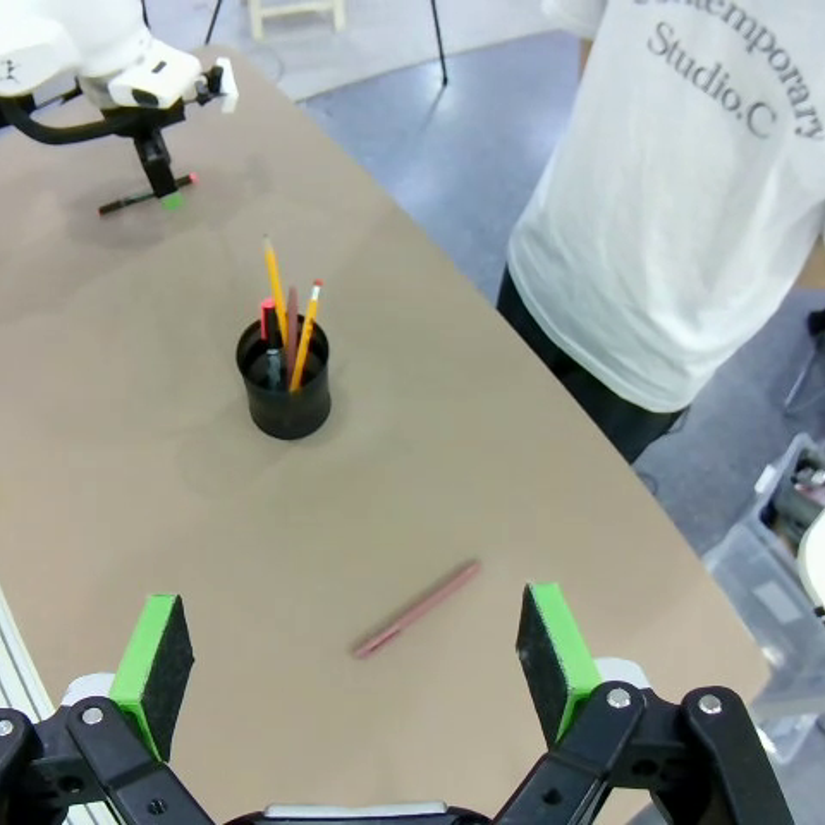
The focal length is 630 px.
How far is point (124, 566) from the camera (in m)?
0.55
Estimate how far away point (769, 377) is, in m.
1.73
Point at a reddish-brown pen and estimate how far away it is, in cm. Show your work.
Pixel: (415, 611)
Edges: (355, 657), (478, 563)
Size in the image = sqrt((478 - 355)**2 + (657 - 563)**2) = 155 px
Real size ~ 13.9 cm
Distance from the camera = focal length * real size / size in the image = 630 * 13.9 / 155 = 56.5 cm
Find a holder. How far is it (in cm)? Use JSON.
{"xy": [286, 380], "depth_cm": 58.6}
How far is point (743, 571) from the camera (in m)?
1.37
